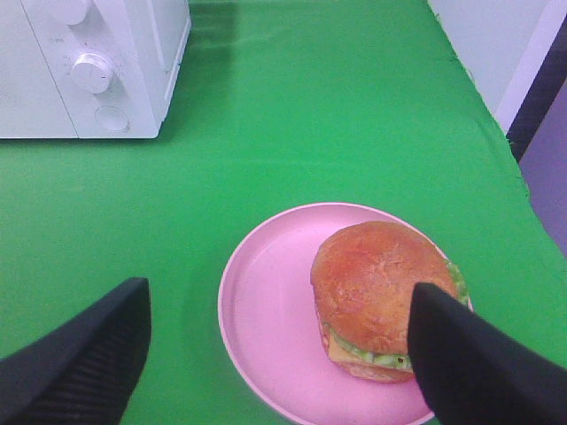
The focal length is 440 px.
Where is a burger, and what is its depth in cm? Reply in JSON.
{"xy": [381, 287], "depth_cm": 29.4}
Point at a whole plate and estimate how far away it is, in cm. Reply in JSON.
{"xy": [267, 310], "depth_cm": 37.9}
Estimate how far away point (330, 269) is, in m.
0.317
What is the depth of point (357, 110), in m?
0.582
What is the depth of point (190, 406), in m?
0.333
